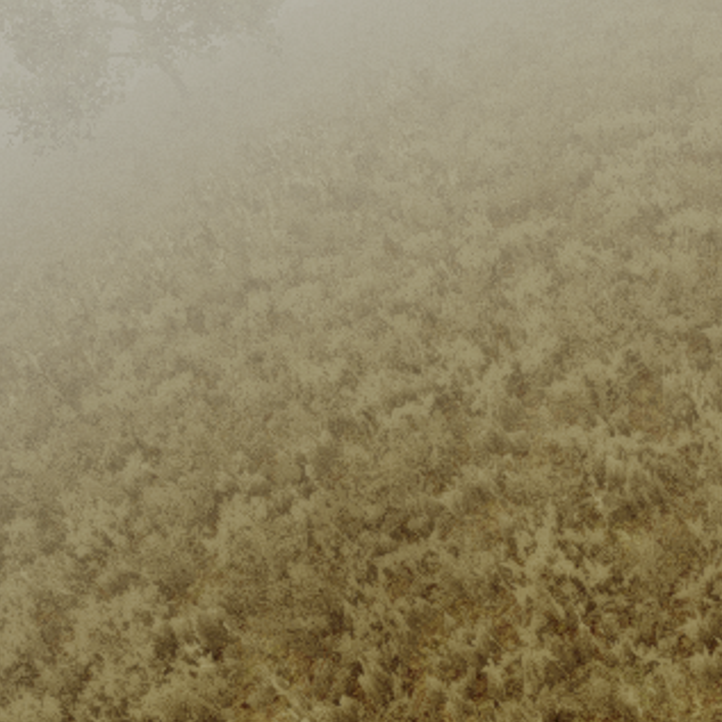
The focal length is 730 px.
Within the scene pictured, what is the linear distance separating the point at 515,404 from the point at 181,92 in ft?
71.0

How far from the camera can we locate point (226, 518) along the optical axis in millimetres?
5879

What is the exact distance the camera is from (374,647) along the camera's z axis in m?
4.58

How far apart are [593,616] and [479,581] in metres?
0.76

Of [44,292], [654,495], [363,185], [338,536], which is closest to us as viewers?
[654,495]

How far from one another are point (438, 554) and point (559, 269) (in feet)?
11.4

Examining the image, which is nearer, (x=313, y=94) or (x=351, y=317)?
(x=351, y=317)

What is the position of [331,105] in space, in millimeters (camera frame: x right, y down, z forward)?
(-611, -5575, 16025)

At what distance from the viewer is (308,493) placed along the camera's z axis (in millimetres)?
6568

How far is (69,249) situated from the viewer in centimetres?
1464

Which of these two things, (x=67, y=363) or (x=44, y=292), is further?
(x=44, y=292)

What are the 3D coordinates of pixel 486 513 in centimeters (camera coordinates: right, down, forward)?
(97, 117, 555)

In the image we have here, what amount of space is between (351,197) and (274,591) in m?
7.80

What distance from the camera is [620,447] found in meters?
5.21

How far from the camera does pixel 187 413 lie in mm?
8004

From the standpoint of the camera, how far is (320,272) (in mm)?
9549

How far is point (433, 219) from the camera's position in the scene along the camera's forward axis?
9.22m

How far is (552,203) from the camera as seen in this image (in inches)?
340

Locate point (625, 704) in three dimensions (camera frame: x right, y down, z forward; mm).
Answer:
(1435, 1859, 3865)

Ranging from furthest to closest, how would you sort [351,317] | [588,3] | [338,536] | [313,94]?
[313,94]
[588,3]
[351,317]
[338,536]

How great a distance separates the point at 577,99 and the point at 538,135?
2.08 meters

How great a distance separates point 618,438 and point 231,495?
362 cm

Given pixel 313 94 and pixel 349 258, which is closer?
pixel 349 258
